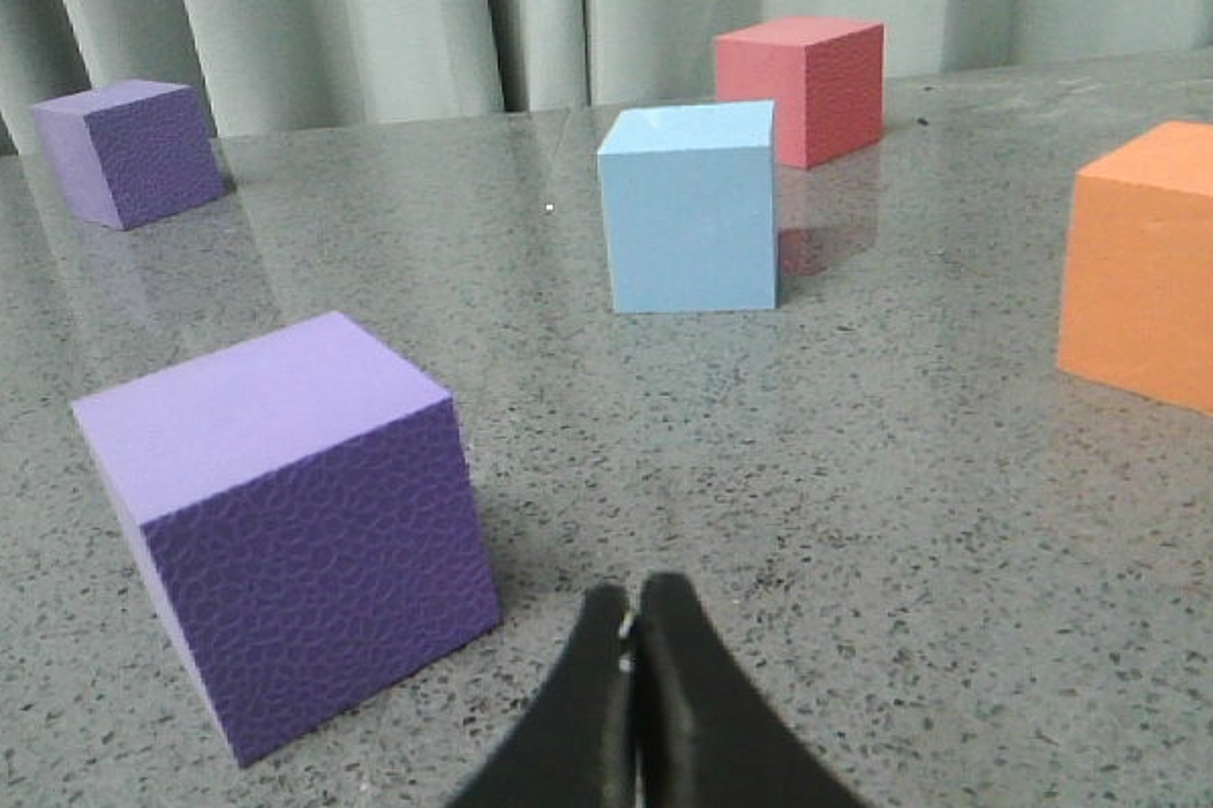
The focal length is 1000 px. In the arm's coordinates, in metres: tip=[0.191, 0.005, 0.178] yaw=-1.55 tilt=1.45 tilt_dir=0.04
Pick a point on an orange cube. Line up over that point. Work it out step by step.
Orange cube: at (1175, 262)
Where the gripper would land: below the picture
Error right in the picture ≈ 0.136 m
Error up in the picture ≈ 0.162 m
Picture right, in the arm's axes = (cos(yaw), sin(yaw)) = (cos(-1.55), sin(-1.55)) = (0.021, -1.000)
Picture up, in the arm's axes = (-sin(yaw), cos(yaw)) = (1.000, 0.021)
Move = error right · picture right + error up · picture up = 0.136 · (0.021, -1.000) + 0.162 · (1.000, 0.021) = (0.165, -0.133) m
Target = tip + move = (0.191, 0.005) + (0.165, -0.133) = (0.356, -0.128) m
Length of the move = √(0.165² + (-0.133)²) = 0.212 m
Lined up already (within 0.02 m)? 0.212 ≥ 0.02, so no
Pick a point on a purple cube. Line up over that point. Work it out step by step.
Purple cube: at (285, 476)
Where the gripper would land: below the picture
Error right in the picture ≈ -0.069 m
Error up in the picture ≈ 0.066 m
Picture right, in the arm's axes = (cos(yaw), sin(yaw)) = (cos(-1.55), sin(-1.55)) = (0.021, -1.000)
Picture up, in the arm's axes = (-sin(yaw), cos(yaw)) = (1.000, 0.021)
Move = error right · picture right + error up · picture up = -0.069 · (0.021, -1.000) + 0.066 · (1.000, 0.021) = (0.065, 0.070) m
Target = tip + move = (0.191, 0.005) + (0.065, 0.070) = (0.256, 0.075) m
Length of the move = √(0.065² + 0.070²) = 0.096 m
Lined up already (within 0.02 m)? 0.096 ≥ 0.02, so no
